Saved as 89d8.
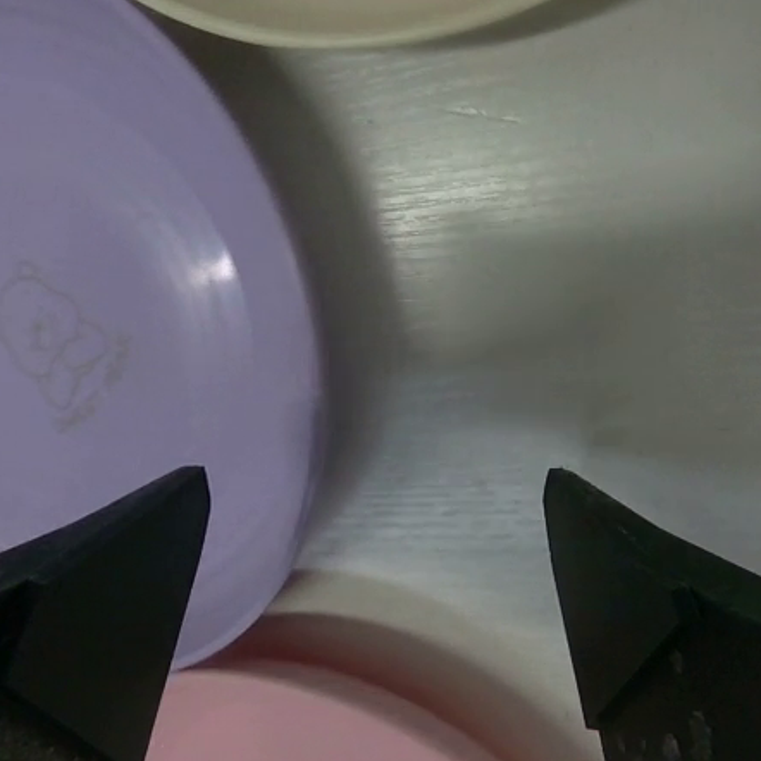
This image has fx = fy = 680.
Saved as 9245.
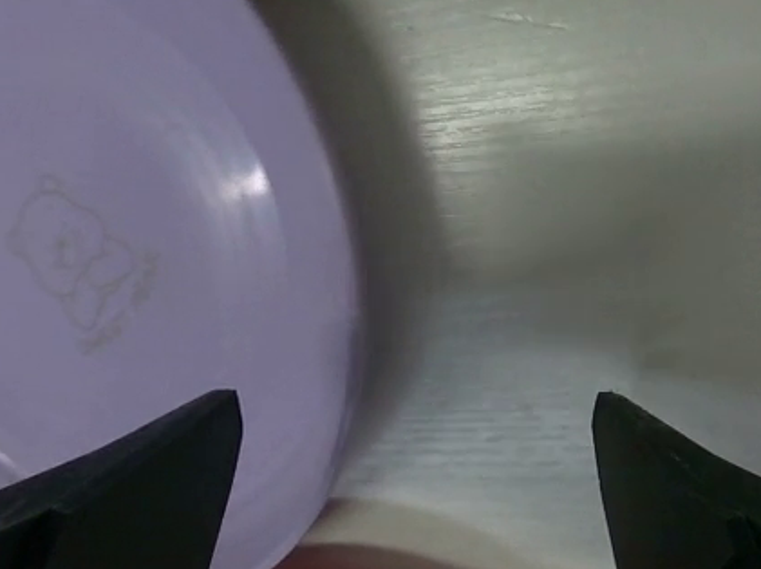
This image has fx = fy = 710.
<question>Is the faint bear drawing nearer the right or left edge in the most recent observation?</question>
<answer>left</answer>
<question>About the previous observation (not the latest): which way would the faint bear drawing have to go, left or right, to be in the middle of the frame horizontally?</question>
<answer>right</answer>
